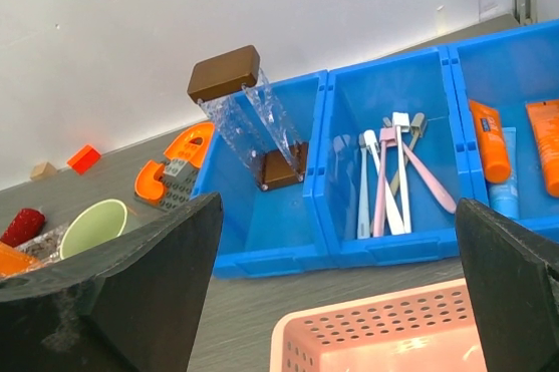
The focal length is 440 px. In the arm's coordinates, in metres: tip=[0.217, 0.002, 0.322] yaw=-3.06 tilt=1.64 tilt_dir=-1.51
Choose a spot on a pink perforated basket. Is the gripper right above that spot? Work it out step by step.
Pink perforated basket: pixel (388, 351)
Where the gripper would land: below the image
Error right in the image ≈ -0.056 m
Error up in the image ≈ 0.061 m
Image right, in the arm's axes = (cos(yaw), sin(yaw)) = (cos(-3.06), sin(-3.06)) = (-0.997, -0.082)
Image up, in the arm's axes = (-sin(yaw), cos(yaw)) = (0.082, -0.997)
Move = error right · image right + error up · image up = -0.056 · (-0.997, -0.082) + 0.061 · (0.082, -0.997) = (0.061, -0.056) m
Target = tip + move = (0.217, 0.002) + (0.061, -0.056) = (0.278, -0.054) m
Distance to move = √(0.061² + (-0.056)²) = 0.083 m
Lined up (within 0.02 m)? 0.083 ≥ 0.02, so no
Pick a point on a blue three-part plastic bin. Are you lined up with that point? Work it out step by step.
Blue three-part plastic bin: pixel (388, 249)
Where the gripper would land: below the image
Error right in the image ≈ -0.039 m
Error up in the image ≈ 0.145 m
Image right, in the arm's axes = (cos(yaw), sin(yaw)) = (cos(-3.06), sin(-3.06)) = (-0.997, -0.082)
Image up, in the arm's axes = (-sin(yaw), cos(yaw)) = (0.082, -0.997)
Move = error right · image right + error up · image up = -0.039 · (-0.997, -0.082) + 0.145 · (0.082, -0.997) = (0.051, -0.141) m
Target = tip + move = (0.217, 0.002) + (0.051, -0.141) = (0.268, -0.139) m
Distance to move = √(0.051² + (-0.141)²) = 0.150 m
Lined up (within 0.02 m)? 0.150 ≥ 0.02, so no
